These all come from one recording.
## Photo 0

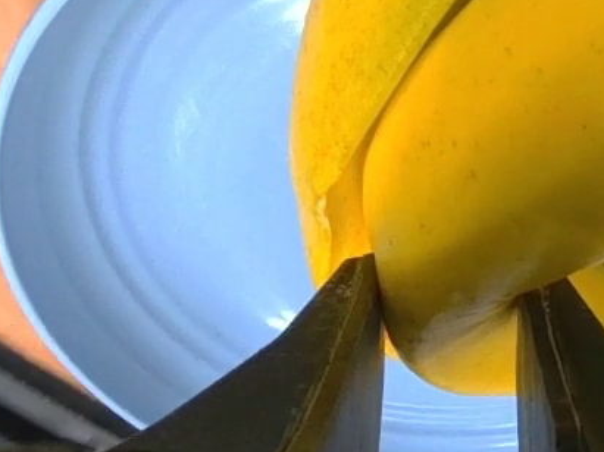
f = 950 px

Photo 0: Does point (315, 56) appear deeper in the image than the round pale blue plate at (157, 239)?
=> No
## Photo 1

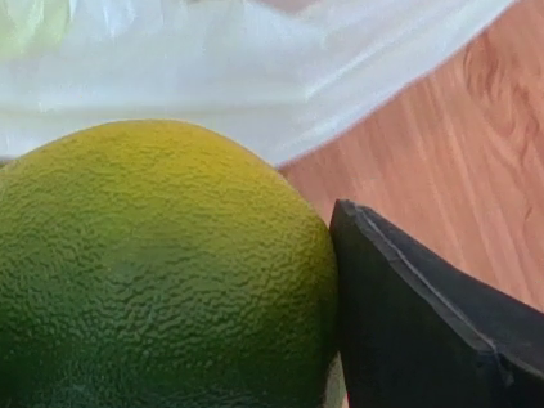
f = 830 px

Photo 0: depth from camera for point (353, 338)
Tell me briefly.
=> The z-distance from the camera to point (353, 338) is 11.5 cm.
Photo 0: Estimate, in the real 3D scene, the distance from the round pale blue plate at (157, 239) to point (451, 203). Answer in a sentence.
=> The round pale blue plate at (157, 239) and point (451, 203) are 14.1 cm apart.
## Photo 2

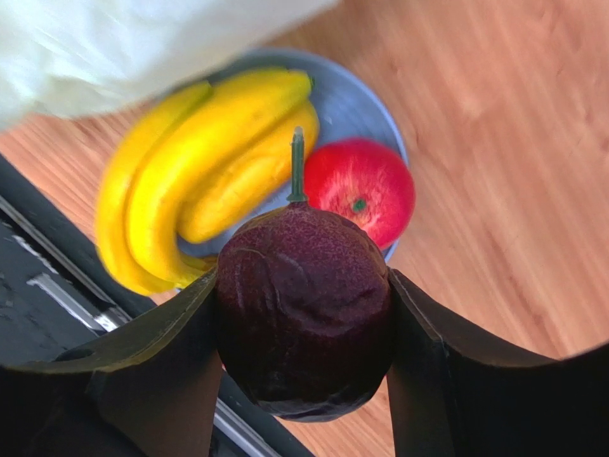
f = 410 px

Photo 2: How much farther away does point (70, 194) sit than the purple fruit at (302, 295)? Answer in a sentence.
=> The additional distance from the camera to point (70, 194), beyond the purple fruit at (302, 295), is 19.6 cm.
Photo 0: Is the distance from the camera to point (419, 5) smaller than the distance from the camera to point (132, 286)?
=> Yes
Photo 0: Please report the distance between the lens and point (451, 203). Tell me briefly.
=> Point (451, 203) has a depth from the camera of 11.5 cm.
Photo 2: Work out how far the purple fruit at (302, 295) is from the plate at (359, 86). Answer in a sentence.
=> The 3D distance between the purple fruit at (302, 295) and the plate at (359, 86) comes to 19.9 cm.
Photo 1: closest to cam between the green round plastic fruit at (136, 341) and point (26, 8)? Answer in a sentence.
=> Out of the green round plastic fruit at (136, 341) and point (26, 8), closest to the camera is the green round plastic fruit at (136, 341).
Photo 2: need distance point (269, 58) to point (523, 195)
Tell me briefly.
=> distance from point (269, 58) to point (523, 195) is roughly 22.6 cm
